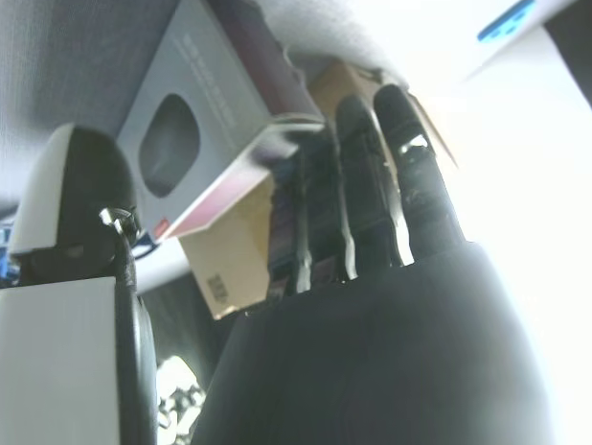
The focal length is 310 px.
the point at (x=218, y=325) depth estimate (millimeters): 906
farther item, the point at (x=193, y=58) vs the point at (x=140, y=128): point at (x=140, y=128)
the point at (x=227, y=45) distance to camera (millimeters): 120
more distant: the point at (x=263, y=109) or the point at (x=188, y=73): point at (x=188, y=73)
